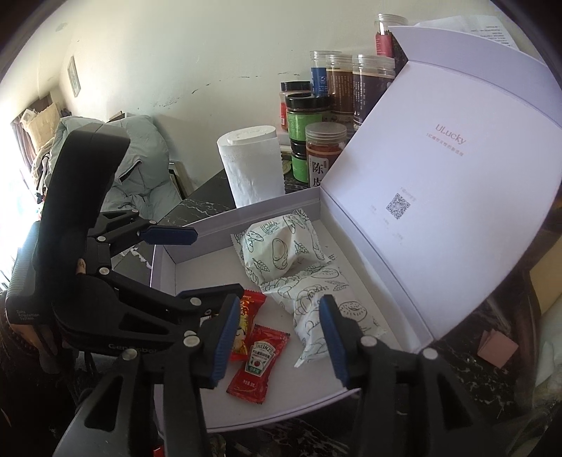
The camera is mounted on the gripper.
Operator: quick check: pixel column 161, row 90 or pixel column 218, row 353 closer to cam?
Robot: Going with pixel column 218, row 353.
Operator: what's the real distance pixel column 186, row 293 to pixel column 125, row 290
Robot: 0.039 meters or so.
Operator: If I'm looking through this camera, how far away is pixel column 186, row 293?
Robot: The depth is 0.123 meters.
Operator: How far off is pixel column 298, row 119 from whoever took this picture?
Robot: 0.288 meters.
